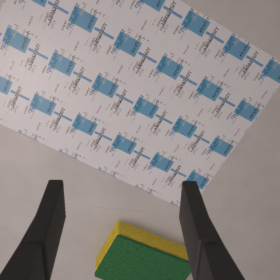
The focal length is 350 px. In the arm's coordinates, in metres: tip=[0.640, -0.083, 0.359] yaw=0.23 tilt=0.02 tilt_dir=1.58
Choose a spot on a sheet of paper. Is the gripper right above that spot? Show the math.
Sheet of paper: pixel (125, 86)
Spot straight below the gripper: (122, 59)
Error right in the picture ≈ 0.003 m
Error up in the picture ≈ -0.030 m
Picture right, in the arm's axes = (cos(yaw), sin(yaw)) = (cos(0.23), sin(0.23)) = (0.974, 0.228)
Picture up, in the arm's axes = (-sin(yaw), cos(yaw)) = (-0.228, 0.974)
Move = error right · picture right + error up · picture up = 0.003 · (0.974, 0.228) + (-0.030) · (-0.228, 0.974) = (0.010, -0.029) m
Target = tip + move = (0.640, -0.083) + (0.010, -0.029) = (0.650, -0.112) m
Length of the move = √(0.010² + (-0.029)²) = 0.031 m
Lined up (within 0.02 m)? 0.031 ≥ 0.02, so no
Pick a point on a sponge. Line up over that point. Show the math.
Sponge: pixel (140, 256)
Spot straight below the gripper: (122, 59)
Error right in the picture ≈ 0.024 m
Error up in the picture ≈ -0.237 m
Picture right, in the arm's axes = (cos(yaw), sin(yaw)) = (cos(0.23), sin(0.23)) = (0.974, 0.228)
Picture up, in the arm's axes = (-sin(yaw), cos(yaw)) = (-0.228, 0.974)
Move = error right · picture right + error up · picture up = 0.024 · (0.974, 0.228) + (-0.237) · (-0.228, 0.974) = (0.077, -0.225) m
Target = tip + move = (0.640, -0.083) + (0.077, -0.225) = (0.717, -0.308) m
Length of the move = √(0.077² + (-0.225)²) = 0.238 m
Lined up to begin with (within 0.02 m)? 0.238 ≥ 0.02, so no
